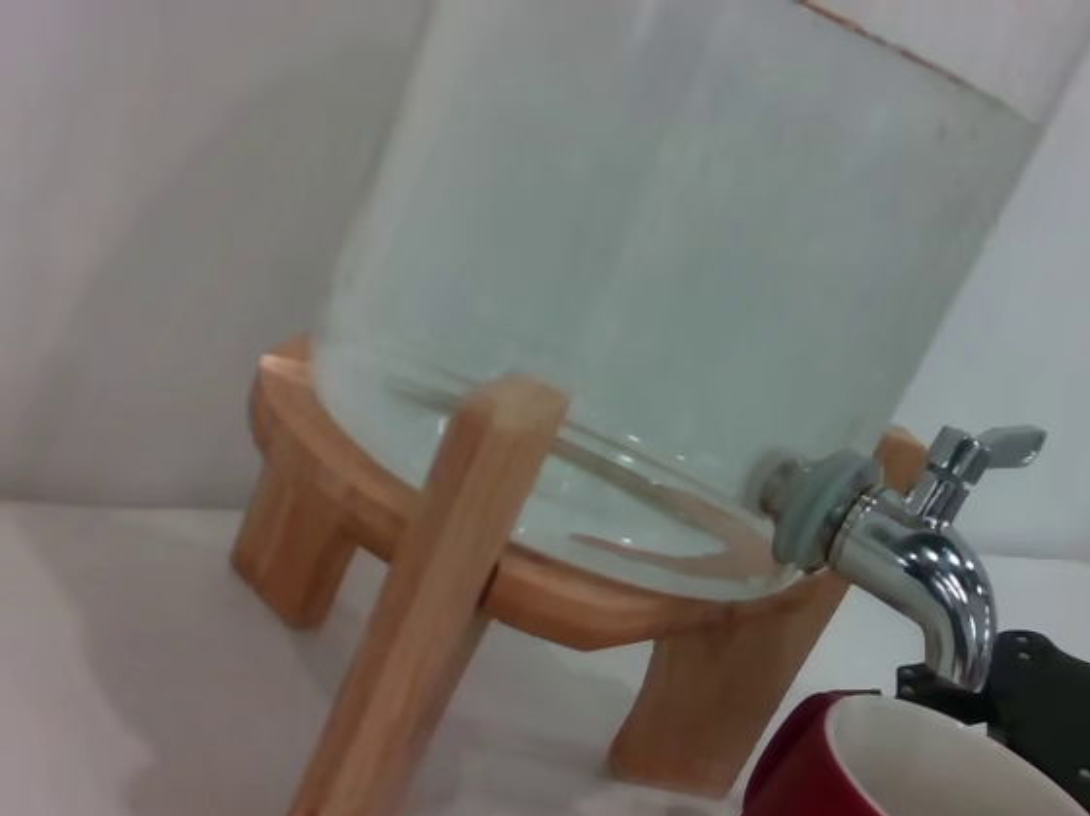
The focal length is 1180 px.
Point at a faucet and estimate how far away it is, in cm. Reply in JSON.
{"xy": [914, 554], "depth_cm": 26.5}
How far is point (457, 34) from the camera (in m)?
0.258
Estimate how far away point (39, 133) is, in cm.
33.6
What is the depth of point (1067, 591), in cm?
79.4
